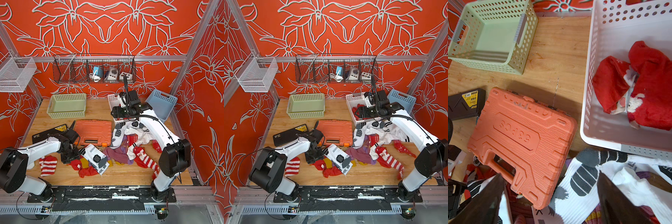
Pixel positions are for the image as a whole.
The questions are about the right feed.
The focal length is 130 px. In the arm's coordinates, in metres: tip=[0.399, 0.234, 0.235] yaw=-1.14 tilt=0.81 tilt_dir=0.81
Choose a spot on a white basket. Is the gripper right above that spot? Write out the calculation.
White basket: at (586, 97)
Going straight down, the gripper lands at: (581, 161)
Error right in the picture ~ 0.020 m
Error up in the picture ~ 0.110 m
Picture right, in the arm's axes = (cos(yaw), sin(yaw)) = (cos(-1.14), sin(-1.14)) = (0.418, -0.909)
Picture up, in the arm's axes = (-sin(yaw), cos(yaw)) = (0.909, 0.418)
Move = error right * picture right + error up * picture up = 0.020 * (0.418, -0.909) + 0.110 * (0.909, 0.418) = (0.108, 0.028) m
New position = tip + move = (0.399, 0.234) + (0.108, 0.028) = (0.507, 0.262) m
Length of the move = sqrt(0.108**2 + 0.028**2) = 0.112 m
Lined up (within 0.02 m)? 0.112 >= 0.02, so no
